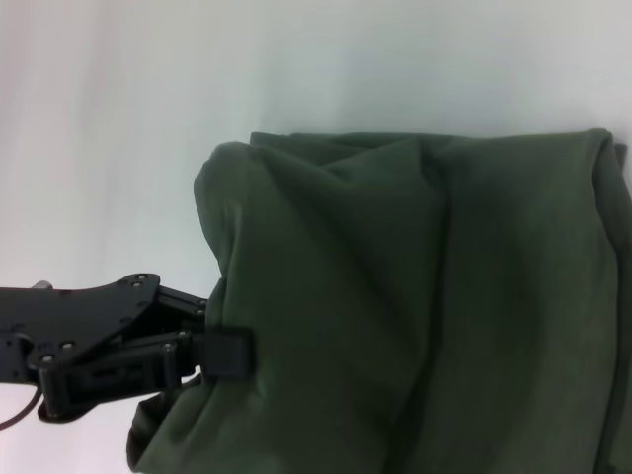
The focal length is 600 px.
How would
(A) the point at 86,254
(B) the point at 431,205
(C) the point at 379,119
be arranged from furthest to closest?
1. (A) the point at 86,254
2. (C) the point at 379,119
3. (B) the point at 431,205

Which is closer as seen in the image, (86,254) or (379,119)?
(379,119)

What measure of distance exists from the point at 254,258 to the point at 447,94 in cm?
16.6

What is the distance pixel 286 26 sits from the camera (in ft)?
1.393

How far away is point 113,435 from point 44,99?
0.366m

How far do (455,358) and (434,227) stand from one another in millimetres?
66

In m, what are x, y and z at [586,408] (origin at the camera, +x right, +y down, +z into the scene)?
(0.114, 0.073, 0.261)

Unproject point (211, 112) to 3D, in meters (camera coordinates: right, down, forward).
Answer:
(-0.086, -0.098, 0.466)

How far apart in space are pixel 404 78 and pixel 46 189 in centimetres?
42.9

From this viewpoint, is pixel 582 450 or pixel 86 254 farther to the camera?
pixel 86 254

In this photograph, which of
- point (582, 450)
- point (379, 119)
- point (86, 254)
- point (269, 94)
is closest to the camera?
point (582, 450)

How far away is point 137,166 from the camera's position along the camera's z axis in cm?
52.0

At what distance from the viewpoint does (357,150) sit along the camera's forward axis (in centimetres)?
36.3

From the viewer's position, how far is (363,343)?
25.5cm

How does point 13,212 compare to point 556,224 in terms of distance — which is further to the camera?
point 13,212

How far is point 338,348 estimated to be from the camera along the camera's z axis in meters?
0.246

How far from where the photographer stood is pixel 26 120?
0.671m

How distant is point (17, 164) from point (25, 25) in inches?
6.52

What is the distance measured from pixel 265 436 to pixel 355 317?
6.3 centimetres

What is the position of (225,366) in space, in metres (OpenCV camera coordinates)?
(-0.036, 0.048, 0.225)

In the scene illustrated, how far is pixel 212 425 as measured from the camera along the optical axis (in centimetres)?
21.7

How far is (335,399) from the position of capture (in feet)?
0.798

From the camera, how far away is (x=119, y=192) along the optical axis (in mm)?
534
